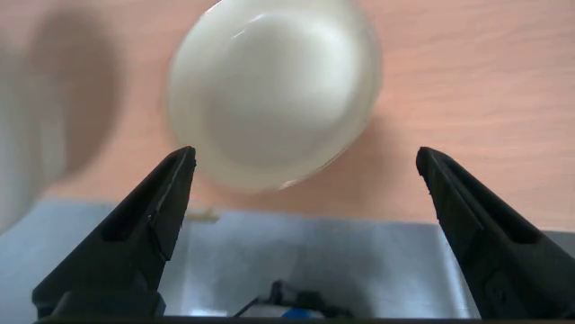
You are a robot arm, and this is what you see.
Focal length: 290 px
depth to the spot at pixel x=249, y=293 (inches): 39
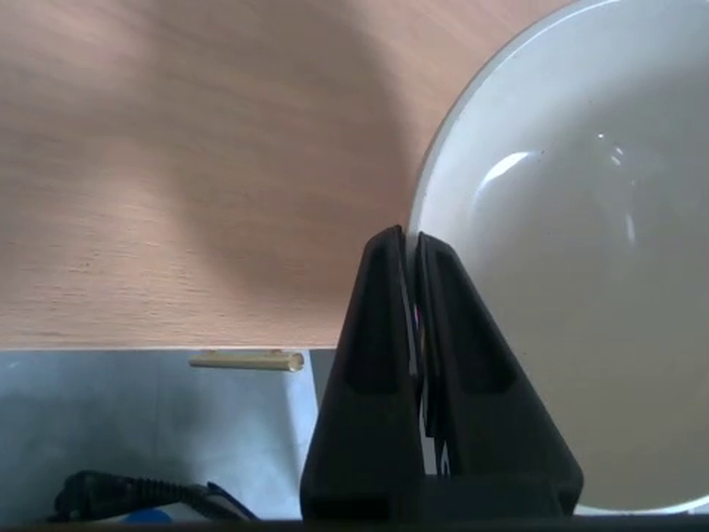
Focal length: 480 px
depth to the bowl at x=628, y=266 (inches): 7
